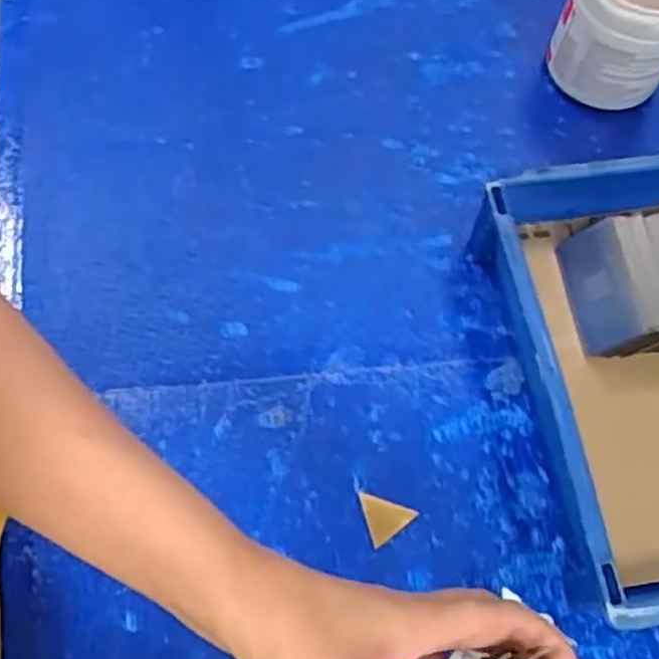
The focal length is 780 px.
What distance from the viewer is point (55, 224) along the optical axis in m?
0.606

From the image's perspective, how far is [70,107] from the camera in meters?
0.650

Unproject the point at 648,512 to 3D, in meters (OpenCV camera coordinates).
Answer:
(0.208, 0.119, 0.512)

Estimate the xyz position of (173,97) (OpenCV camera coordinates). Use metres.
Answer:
(-0.131, -0.194, 0.654)

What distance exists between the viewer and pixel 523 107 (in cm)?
65.7

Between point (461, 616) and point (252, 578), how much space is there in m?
0.086

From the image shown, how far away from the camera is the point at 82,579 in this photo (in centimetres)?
48.9

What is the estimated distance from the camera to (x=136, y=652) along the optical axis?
0.477 metres

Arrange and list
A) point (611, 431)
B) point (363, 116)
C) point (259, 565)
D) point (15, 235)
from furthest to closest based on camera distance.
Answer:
point (363, 116), point (15, 235), point (611, 431), point (259, 565)

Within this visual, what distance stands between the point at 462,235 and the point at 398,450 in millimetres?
178

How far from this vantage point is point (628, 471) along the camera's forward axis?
20.77 inches

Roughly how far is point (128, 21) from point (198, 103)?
11.1 centimetres

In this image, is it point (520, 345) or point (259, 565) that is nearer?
point (259, 565)

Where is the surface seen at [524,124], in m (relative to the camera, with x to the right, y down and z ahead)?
(0.161, -0.170, 0.649)

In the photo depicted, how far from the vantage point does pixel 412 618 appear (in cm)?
31.0

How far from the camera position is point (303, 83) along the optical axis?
666 mm

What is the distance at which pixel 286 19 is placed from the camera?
2.288 ft

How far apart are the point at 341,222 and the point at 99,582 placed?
12.10 inches

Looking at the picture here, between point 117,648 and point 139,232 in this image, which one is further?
point 139,232

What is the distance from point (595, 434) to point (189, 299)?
304mm

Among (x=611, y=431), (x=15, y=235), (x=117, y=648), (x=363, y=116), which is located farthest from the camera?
(x=363, y=116)

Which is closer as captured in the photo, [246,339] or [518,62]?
[246,339]

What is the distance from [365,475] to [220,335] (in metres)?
0.145
